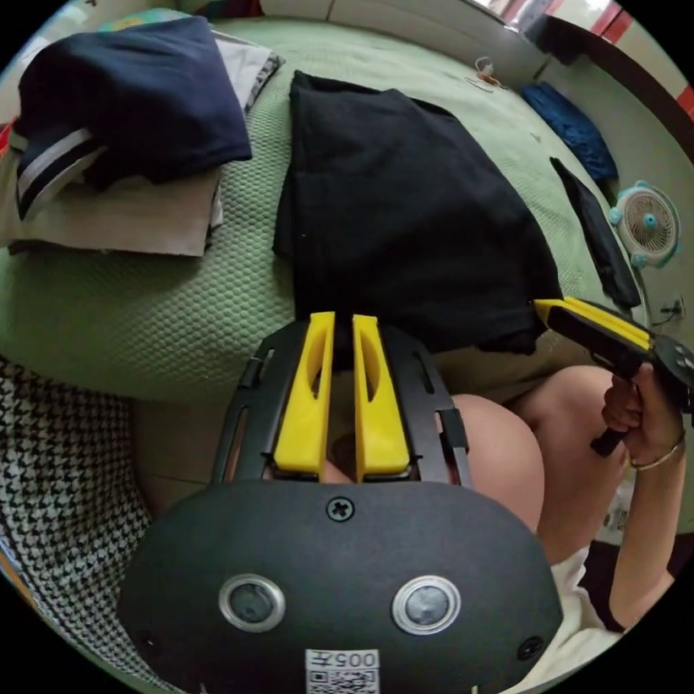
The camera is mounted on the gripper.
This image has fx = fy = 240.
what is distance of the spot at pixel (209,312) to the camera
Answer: Looks like 17 centimeters.
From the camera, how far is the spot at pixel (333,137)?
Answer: Depth: 19 centimeters.
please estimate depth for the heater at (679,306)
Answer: I'd need a view that shows the heater, and this one doesn't.
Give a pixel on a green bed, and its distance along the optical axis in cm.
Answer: (189,315), 17 centimeters
